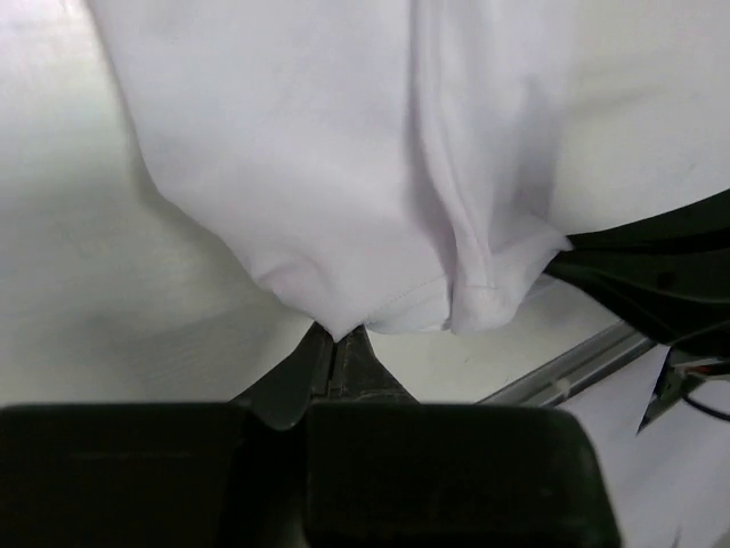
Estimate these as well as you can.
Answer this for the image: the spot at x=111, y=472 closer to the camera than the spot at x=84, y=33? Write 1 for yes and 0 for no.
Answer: 1
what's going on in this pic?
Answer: Two black grippers, one at the bottom and one at the right, are holding a piece of white fabric by its lower edge above a light-coloured surface.
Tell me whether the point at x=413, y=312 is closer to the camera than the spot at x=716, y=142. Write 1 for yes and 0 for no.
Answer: 1
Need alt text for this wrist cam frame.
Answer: Black gripper jaws pinching the edge of a white cloth over a pale surface.
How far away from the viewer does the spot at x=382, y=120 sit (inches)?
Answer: 7.0
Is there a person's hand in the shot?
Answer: No, none visible.
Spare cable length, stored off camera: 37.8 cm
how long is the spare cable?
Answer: The spare cable is 37.8 cm long.
